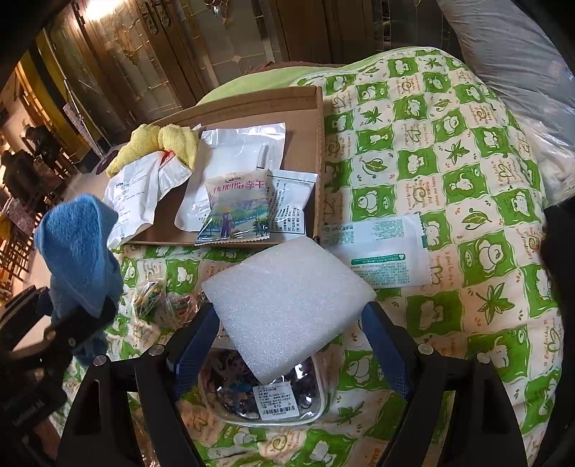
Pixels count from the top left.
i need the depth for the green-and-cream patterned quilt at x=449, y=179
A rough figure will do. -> 17 cm
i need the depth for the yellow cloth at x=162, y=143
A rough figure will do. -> 24 cm
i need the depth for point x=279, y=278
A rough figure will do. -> 12 cm
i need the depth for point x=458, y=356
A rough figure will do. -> 10 cm
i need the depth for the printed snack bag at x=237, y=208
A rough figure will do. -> 20 cm
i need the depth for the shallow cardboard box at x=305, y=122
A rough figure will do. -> 25 cm
